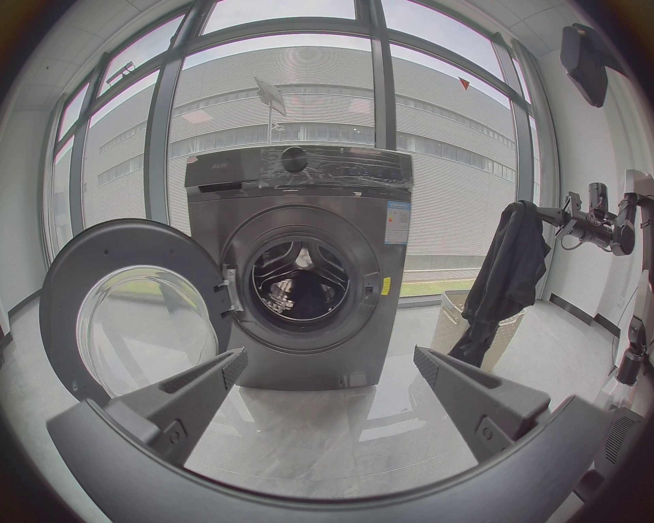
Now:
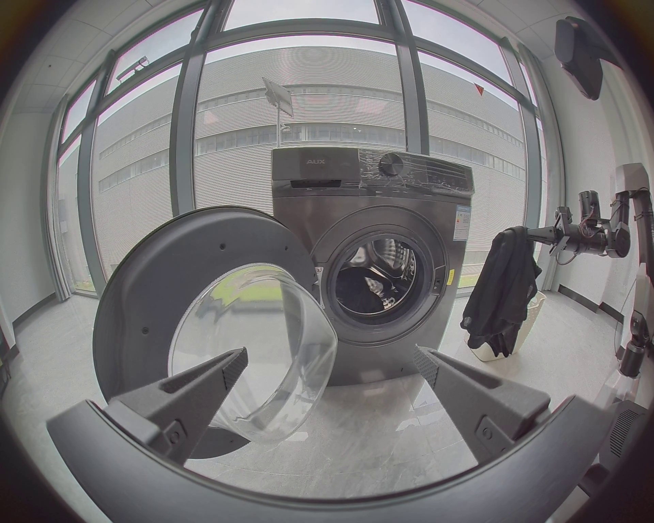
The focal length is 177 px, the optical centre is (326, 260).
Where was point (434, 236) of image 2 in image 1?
[358, 238]
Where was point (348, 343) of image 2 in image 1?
[273, 349]
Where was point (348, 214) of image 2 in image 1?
[252, 216]
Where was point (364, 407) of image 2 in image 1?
[296, 415]
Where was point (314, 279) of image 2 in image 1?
[219, 280]
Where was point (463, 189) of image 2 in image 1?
[395, 181]
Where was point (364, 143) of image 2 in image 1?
[328, 141]
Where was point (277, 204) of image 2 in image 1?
[191, 209]
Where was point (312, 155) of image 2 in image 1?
[218, 160]
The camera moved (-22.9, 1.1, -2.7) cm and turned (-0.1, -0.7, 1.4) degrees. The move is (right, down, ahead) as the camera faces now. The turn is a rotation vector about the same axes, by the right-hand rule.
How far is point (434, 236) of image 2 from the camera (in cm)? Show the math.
Same point in image 1: (358, 238)
Lens distortion: too large to triangulate
Depth by eye: about 46.3 cm
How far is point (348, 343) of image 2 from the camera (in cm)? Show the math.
Same point in image 1: (273, 349)
Lens distortion: too large to triangulate
Depth by eye: about 55.3 cm
